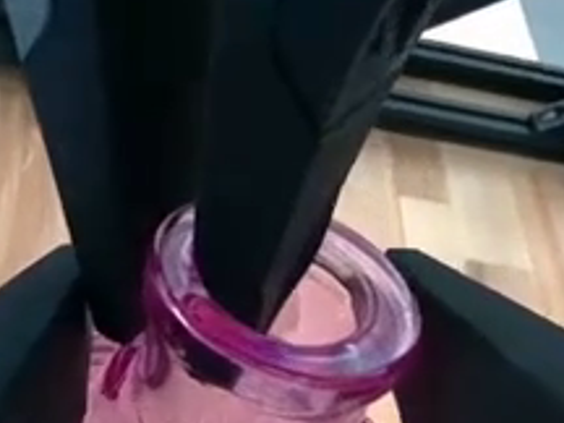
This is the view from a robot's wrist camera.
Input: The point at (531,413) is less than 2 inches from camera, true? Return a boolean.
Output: False
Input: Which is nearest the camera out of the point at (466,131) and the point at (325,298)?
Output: The point at (325,298).
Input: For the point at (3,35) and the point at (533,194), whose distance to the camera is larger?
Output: The point at (533,194).
